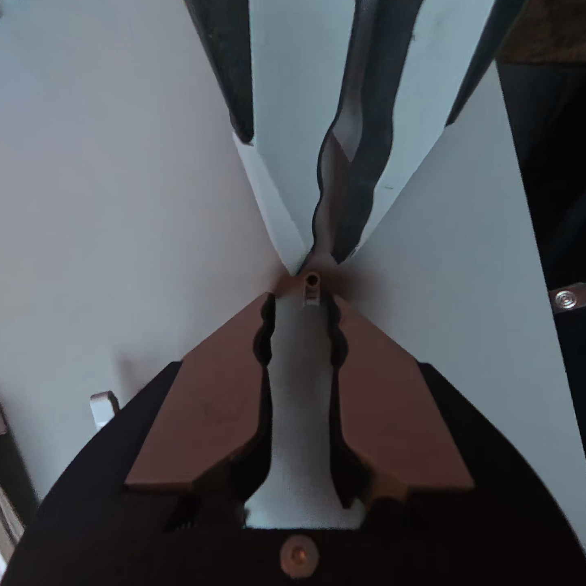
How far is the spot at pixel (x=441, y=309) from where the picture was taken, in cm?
15.1 centimetres.

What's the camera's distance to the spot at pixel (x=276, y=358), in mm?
154 millimetres.

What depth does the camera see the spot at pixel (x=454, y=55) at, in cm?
9.8 centimetres.

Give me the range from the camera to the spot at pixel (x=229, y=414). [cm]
7.6 centimetres.

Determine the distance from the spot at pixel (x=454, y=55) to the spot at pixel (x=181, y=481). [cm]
12.7 centimetres.

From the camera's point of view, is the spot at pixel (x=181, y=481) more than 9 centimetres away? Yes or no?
No.

